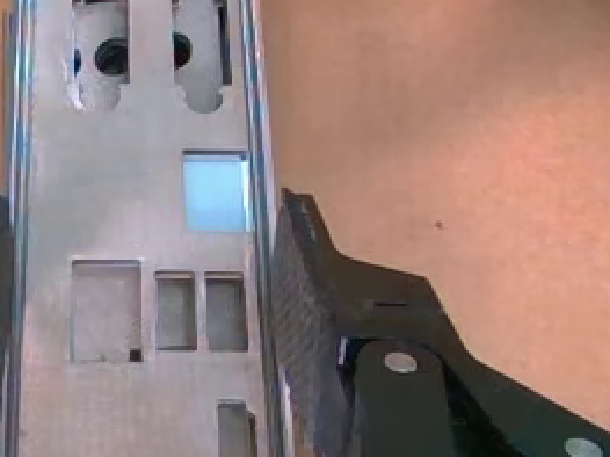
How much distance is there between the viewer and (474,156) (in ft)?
0.67

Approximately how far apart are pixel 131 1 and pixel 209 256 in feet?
0.17

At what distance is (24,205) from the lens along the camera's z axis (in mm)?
171

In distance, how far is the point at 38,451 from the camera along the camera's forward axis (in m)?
0.16

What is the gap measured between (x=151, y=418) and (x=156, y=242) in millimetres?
31

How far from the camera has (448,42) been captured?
8.32 inches

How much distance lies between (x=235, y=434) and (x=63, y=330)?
3.3 cm

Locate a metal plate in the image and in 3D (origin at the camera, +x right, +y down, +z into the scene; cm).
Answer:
(142, 349), at (-2.7, 2.0, 16.6)

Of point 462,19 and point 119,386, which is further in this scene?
point 462,19

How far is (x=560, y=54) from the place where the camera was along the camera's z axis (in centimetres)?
21.0

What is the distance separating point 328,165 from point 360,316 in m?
0.07

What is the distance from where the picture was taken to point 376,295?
14.2 cm

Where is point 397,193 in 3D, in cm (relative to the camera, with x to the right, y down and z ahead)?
(1.7, -0.7, 20.1)

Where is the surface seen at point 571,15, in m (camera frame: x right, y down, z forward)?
(0.051, -0.042, 0.213)

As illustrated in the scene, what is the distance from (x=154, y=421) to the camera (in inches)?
6.32

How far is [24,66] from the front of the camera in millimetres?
181
